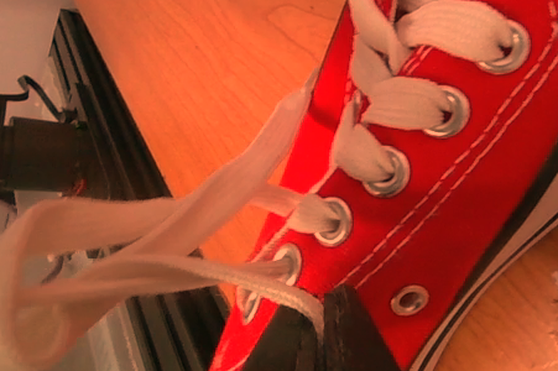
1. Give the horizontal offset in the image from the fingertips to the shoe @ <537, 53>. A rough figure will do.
4 cm right
